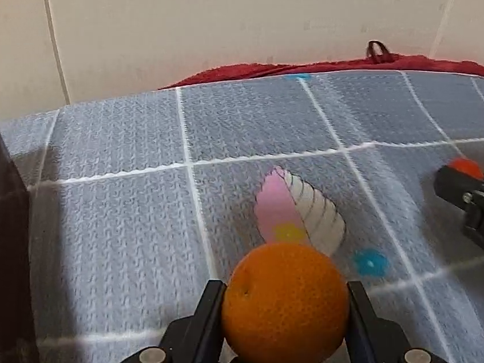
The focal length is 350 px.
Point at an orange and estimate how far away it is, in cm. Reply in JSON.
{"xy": [286, 297], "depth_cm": 9.5}
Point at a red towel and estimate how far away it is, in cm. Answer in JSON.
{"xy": [385, 60], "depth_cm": 33.8}
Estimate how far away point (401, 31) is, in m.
0.337
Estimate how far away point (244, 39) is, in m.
0.297
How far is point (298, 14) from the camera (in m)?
0.293
